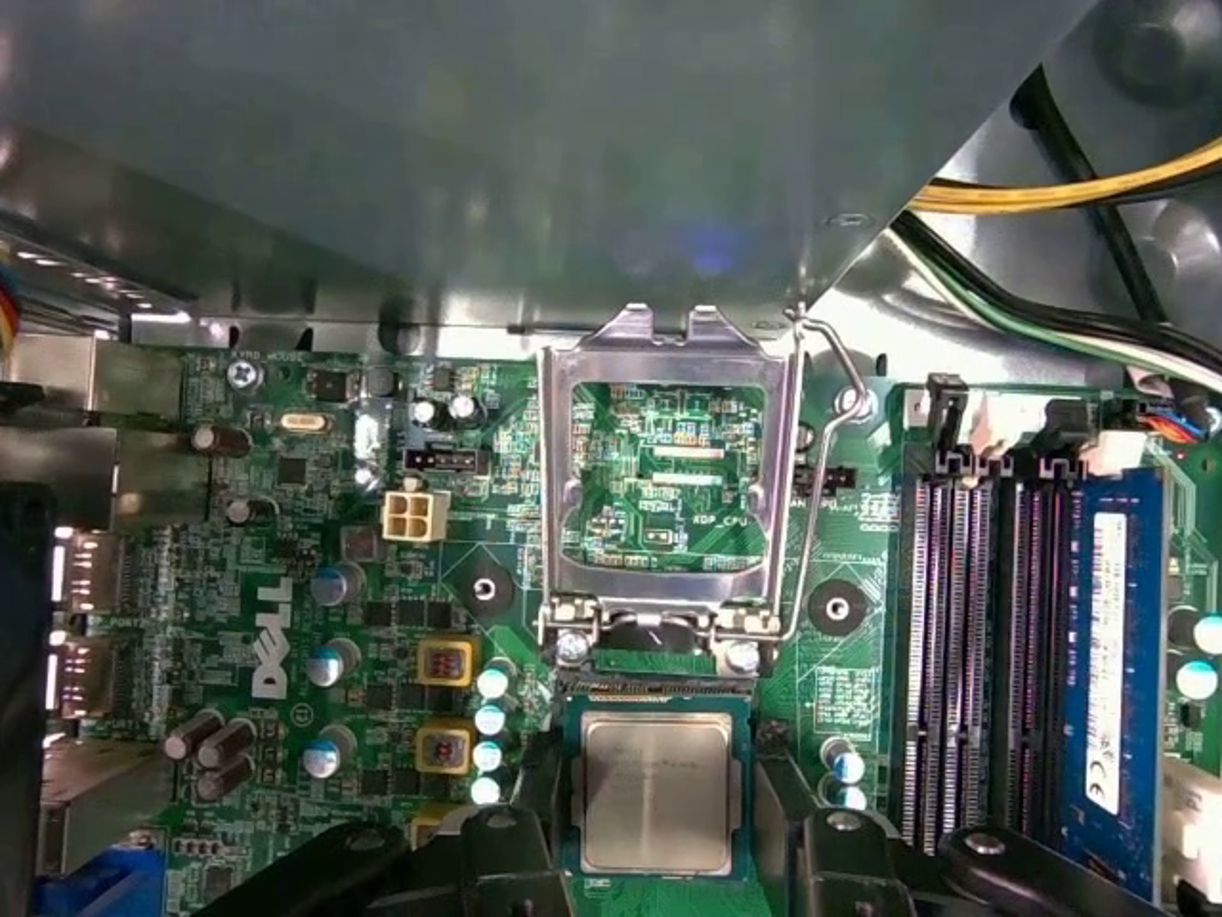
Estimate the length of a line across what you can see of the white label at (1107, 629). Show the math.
Real size: about 5.3 cm
Opposite edges: (1101, 806), (1111, 514)
Size in the image = sqrt((1111 - 1101)^2 + (806 - 514)^2) = 292 px
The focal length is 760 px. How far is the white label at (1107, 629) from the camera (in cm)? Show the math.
Distance from the camera = focal length * real size / size in the image = 760 * 5.3 / 292 = 13.8 cm
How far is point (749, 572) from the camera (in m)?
0.156
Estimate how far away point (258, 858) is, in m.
0.163
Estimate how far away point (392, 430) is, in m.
0.165
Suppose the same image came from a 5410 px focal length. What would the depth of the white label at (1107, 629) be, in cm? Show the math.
Distance from the camera = focal length * real size / size in the image = 5410 * 5.3 / 292 = 98.2 cm
